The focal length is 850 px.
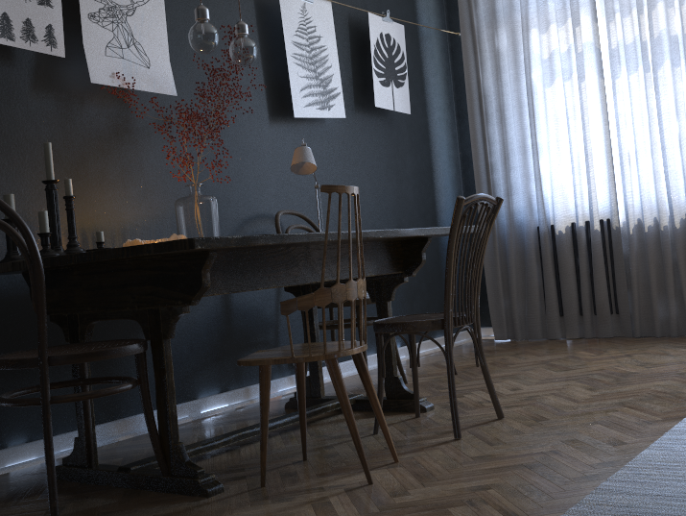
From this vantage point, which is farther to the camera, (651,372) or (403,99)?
(403,99)

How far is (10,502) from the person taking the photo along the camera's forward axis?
2.59 metres

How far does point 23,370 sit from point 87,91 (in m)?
1.15

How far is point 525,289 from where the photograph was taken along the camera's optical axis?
5653 millimetres

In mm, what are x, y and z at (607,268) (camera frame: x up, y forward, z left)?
(-66, 5313, -1656)

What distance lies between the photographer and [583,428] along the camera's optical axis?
2843 millimetres

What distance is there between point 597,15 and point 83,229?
3.45 meters

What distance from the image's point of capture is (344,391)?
95.3 inches

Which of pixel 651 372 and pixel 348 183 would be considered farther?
pixel 348 183

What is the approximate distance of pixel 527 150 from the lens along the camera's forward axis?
5588mm

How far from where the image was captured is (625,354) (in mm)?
4527

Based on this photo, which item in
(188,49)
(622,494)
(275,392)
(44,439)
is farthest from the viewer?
(275,392)

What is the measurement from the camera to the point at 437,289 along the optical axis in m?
5.64

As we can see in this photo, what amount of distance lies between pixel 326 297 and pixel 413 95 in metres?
3.45

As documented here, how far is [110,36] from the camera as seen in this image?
348 cm

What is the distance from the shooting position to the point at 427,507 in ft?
6.94

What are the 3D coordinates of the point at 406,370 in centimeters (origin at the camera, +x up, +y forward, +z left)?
(-62, 472, -35)

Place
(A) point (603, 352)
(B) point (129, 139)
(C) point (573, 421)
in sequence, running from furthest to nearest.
(A) point (603, 352) > (B) point (129, 139) > (C) point (573, 421)

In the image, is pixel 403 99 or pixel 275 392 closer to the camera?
pixel 275 392

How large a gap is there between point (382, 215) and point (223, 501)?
3.02 metres

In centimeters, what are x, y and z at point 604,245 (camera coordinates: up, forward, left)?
(8, 531, -164)

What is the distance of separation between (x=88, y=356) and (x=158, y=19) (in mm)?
1902

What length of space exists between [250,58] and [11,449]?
1.69 meters
